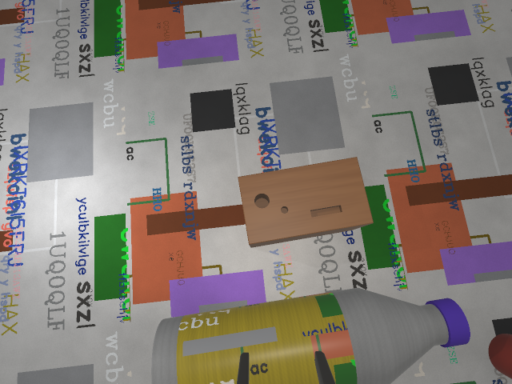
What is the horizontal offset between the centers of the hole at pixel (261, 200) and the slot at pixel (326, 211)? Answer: ~4.4 centimeters.
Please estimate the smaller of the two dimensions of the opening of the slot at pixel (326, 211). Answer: ~0.5 centimeters.
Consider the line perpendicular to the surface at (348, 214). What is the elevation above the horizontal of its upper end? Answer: ~90 deg.
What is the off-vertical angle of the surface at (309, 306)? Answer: ~29 deg.
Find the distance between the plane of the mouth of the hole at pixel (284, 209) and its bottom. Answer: ~0.7 centimeters.
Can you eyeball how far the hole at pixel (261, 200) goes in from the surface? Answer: ~1.7 centimeters.
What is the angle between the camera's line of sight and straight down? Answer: ~12 deg.
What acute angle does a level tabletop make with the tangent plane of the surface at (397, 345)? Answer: ~25 deg.
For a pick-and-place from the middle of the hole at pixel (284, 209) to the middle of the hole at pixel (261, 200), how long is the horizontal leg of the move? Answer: ~1.7 centimeters.
